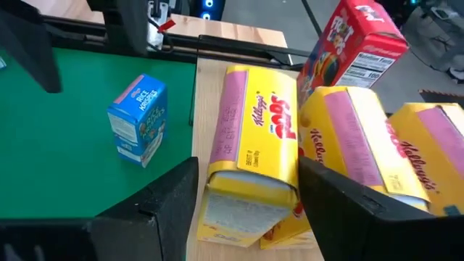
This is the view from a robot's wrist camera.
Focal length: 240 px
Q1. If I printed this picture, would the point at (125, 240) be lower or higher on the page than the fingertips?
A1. lower

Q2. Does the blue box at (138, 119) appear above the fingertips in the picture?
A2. yes

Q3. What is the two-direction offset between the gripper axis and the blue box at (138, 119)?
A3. left by 11.7 centimeters; down by 2.9 centimeters

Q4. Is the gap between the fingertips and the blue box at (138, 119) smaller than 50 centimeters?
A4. yes

